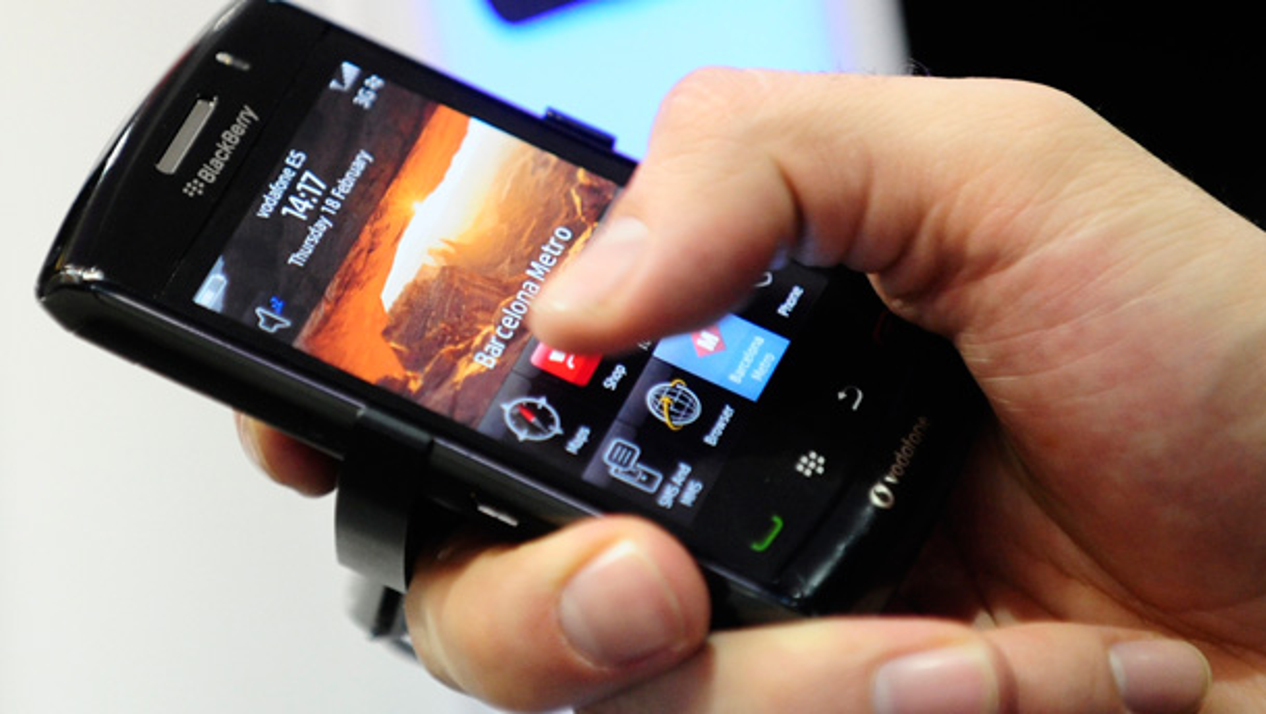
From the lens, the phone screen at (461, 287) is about 0.25 meters away.
